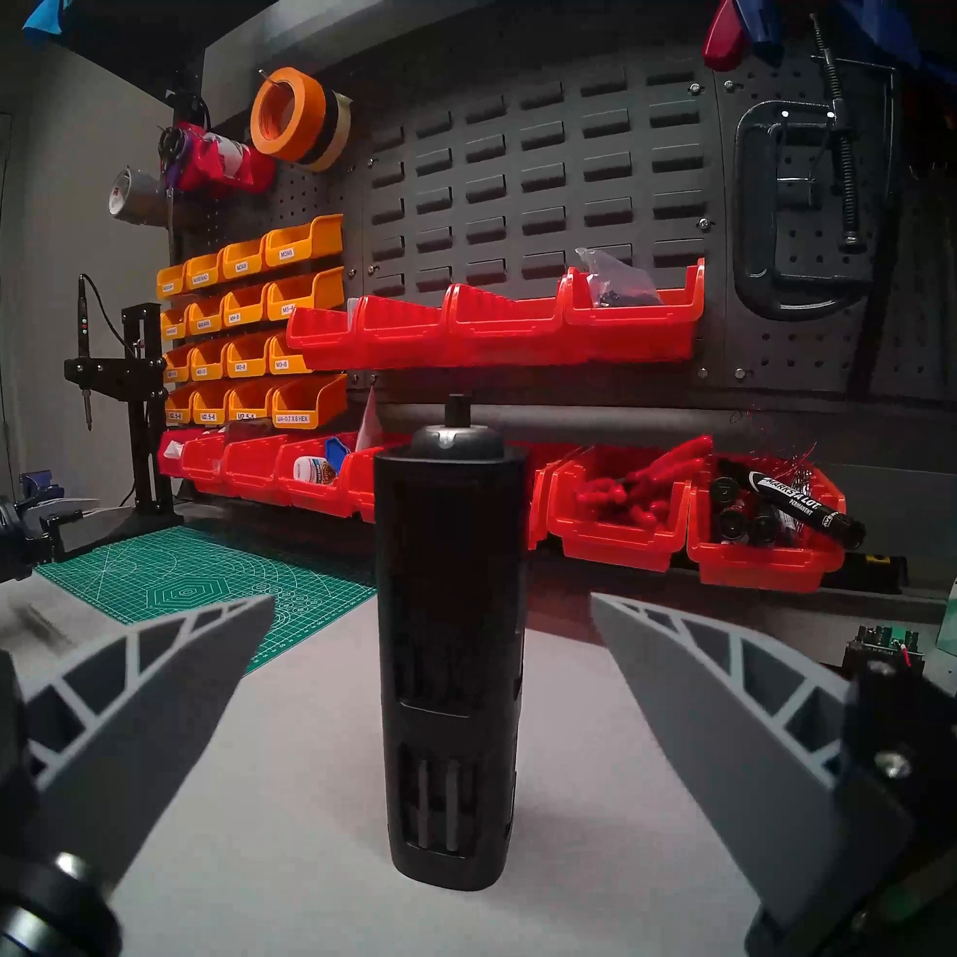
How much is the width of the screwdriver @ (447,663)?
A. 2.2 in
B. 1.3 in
A.
